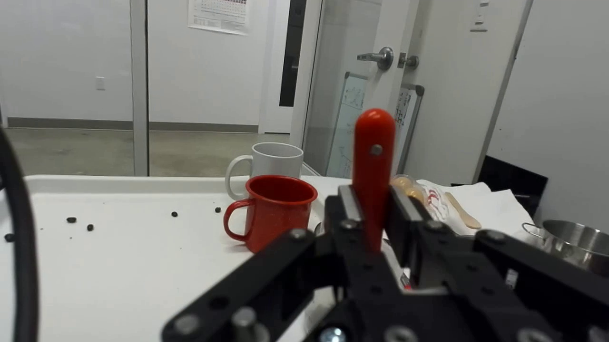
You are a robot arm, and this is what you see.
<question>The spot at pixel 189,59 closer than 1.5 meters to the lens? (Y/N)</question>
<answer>N</answer>
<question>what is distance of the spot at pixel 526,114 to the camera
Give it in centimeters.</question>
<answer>Its depth is about 93.9 centimeters.</answer>
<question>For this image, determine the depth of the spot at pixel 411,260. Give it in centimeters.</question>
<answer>The spot at pixel 411,260 sits about 13.3 centimeters away.</answer>
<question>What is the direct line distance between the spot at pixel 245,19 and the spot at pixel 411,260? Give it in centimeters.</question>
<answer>Around 322.0 centimeters, point to point.</answer>
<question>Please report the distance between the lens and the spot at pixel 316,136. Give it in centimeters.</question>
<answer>Roughly 205.3 centimeters.</answer>
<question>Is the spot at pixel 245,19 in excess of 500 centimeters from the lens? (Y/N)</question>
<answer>N</answer>
